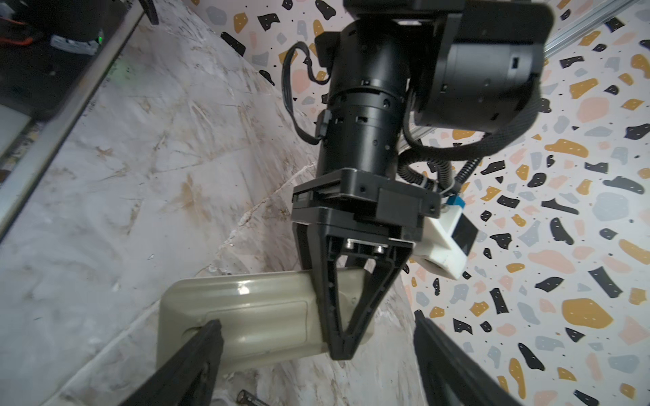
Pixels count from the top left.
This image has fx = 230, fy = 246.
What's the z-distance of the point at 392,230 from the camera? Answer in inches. 5.4 in
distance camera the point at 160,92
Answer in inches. 11.2 in
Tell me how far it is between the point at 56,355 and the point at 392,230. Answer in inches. 8.5 in
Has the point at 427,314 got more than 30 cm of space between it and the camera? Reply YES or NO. YES
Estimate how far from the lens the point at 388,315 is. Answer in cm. 50.2 cm
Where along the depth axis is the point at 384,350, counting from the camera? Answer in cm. 43.0 cm
